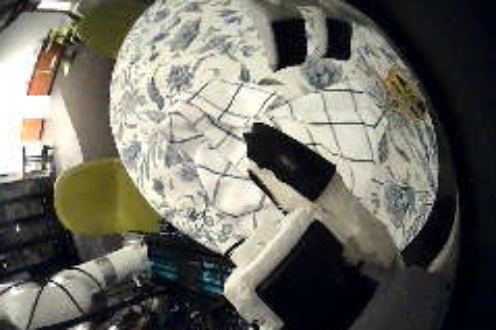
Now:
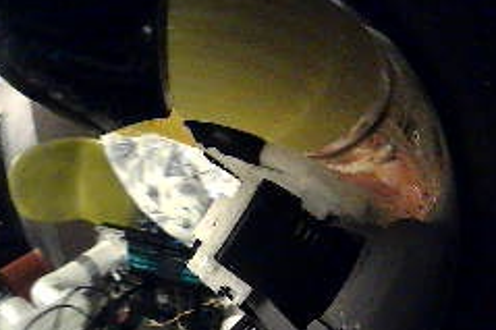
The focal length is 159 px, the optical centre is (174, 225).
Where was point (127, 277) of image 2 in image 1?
[149, 285]
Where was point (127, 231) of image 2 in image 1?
[148, 235]
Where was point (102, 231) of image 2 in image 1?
[128, 236]
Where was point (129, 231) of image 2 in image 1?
[150, 235]
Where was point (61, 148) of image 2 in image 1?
[99, 167]
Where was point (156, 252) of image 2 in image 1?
[175, 256]
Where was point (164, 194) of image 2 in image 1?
[169, 186]
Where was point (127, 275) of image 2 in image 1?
[149, 283]
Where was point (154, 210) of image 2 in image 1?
[162, 205]
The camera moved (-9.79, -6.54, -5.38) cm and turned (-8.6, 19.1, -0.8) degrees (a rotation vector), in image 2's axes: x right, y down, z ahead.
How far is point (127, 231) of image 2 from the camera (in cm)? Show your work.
In image 1: (148, 235)
Lens distortion: small
Without the rotation = (148, 235) rotated by (8.6, -19.1, 0.8) degrees = (88, 210)
Shift in x = 88 - 127 = -39 px
Pixels from centre = 88 - 174 = -86 px
Depth = (focal length * move right - pixels from centre * move ahead) / shift = (159 * (-9.79) - (-86) * (-5.38)) / (-39) = (-1556.61 - 462.68) / (-39) = -2019.29 / (-39) = 51.8 cm
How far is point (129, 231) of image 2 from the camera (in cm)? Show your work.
In image 1: (150, 235)
Lens distortion: small
Without the rotation = (150, 235) rotated by (8.6, -19.1, 0.8) degrees = (90, 210)
Shift in x = 90 - 129 = -39 px
Pixels from centre = 90 - 174 = -84 px
Depth = (focal length * move right - pixels from centre * move ahead) / shift = (159 * (-9.79) - (-84) * (-5.38)) / (-39) = (-1556.61 - 451.92) / (-39) = -2008.53 / (-39) = 51.5 cm
